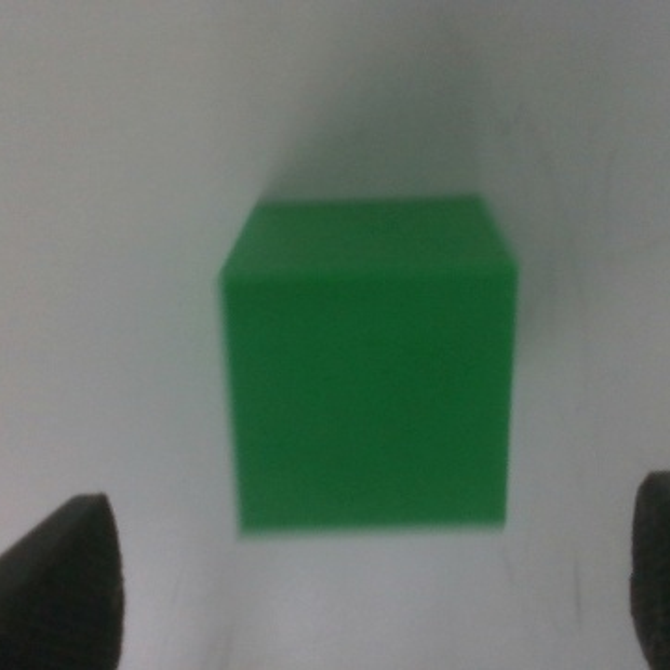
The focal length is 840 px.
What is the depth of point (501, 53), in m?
0.17
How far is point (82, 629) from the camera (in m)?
0.10
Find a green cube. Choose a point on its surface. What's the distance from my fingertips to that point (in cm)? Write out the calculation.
Where the fingertips would meet: at (383, 553), depth ≈ 11.9 cm
Green cube: at (371, 363), depth ≈ 13.8 cm
Forward = object depth - fingertip depth = 13.8 - 11.9 = 1.9 cm
Right of the fingertips ≈ -0.1 cm
Down from the fingertips ≈ -2.6 cm
Total distance = √(forward² + right² + down²) = √(1.9² + (-0.1)² + (-2.6)²) = 3.2 cm
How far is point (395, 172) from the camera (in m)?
0.18
